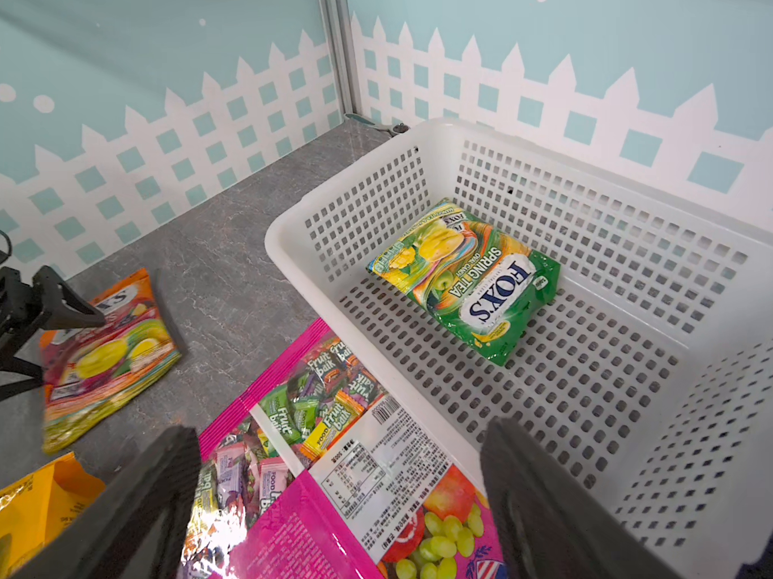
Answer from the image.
**Gripper needs to face the big magenta bag near (x=293, y=544). What's the shift across and up/down in centimeters? Use a full sentence.**
To center the big magenta bag near (x=293, y=544) on the tool axis, the gripper moves 3.1 cm left and 18.6 cm down.

**Should you shift left or right to be lined up with the green-yellow bag near (x=469, y=278)? Use a full sentence.**
To line up with the green-yellow bag near (x=469, y=278), the gripper must shift right.

**How far ahead along the tool axis is the green-yellow bag near (x=469, y=278) from the TCP in centimeters? Use a full sentence.**
The gripper's remaining advance to be level with the green-yellow bag near (x=469, y=278) is 26.9 cm.

**Quick check: fingertips to the big magenta bag near (x=293, y=544), along the approach axis, how far in centimeters? Use a full sentence.**
In the pointing direction, the distance still to close between the jaws and the big magenta bag near (x=293, y=544) is 7.4 cm.

